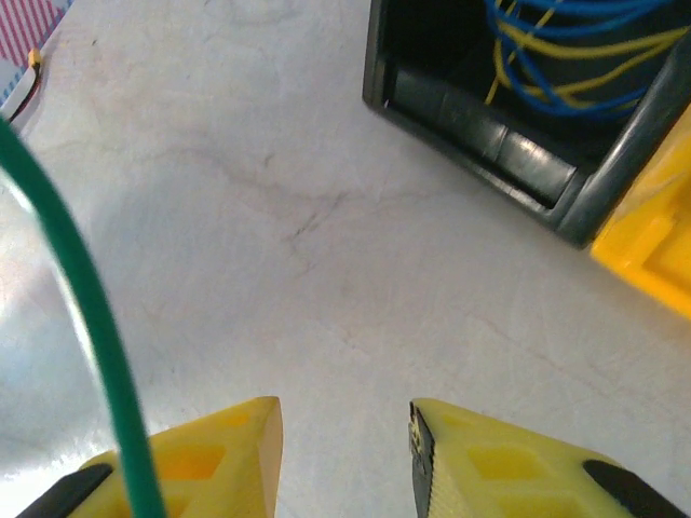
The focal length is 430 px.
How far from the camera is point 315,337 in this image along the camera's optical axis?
0.216 meters

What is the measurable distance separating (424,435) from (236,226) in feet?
0.676

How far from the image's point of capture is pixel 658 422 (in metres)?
0.146

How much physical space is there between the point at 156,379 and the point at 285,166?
0.152m

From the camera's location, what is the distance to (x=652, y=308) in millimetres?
155

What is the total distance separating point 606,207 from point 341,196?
0.131 m

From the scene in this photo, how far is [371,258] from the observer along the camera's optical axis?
21.3 centimetres

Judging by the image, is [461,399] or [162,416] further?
[162,416]

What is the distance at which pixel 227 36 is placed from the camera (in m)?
0.318

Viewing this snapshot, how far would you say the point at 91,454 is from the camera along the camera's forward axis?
10.47 inches

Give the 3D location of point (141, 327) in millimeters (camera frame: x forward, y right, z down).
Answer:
(275, -129, 44)

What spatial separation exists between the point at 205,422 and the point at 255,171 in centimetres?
20.9

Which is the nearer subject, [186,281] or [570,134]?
[570,134]

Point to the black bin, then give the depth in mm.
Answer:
(475, 120), 162 mm

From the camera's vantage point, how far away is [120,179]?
1.087ft

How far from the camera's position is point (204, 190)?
0.283 m

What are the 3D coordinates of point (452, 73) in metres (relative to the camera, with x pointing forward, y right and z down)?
(0.213, 0.057, -0.094)

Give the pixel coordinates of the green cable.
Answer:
(86,313)
